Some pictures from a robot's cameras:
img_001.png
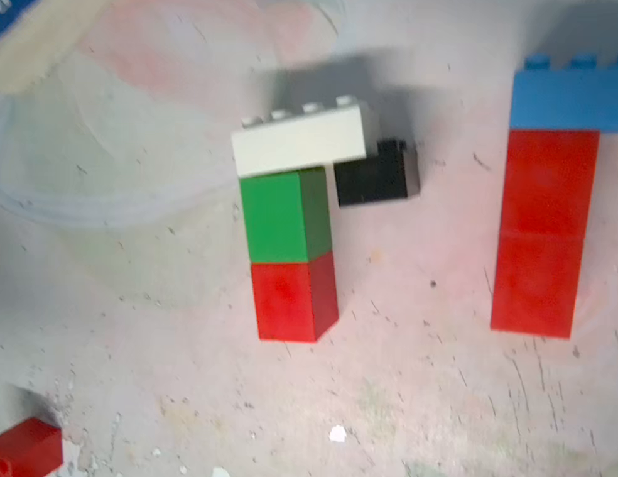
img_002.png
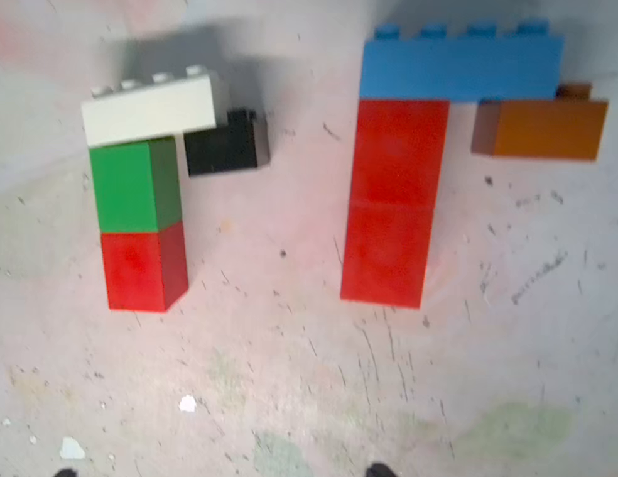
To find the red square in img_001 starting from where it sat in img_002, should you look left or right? right
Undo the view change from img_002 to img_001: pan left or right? right
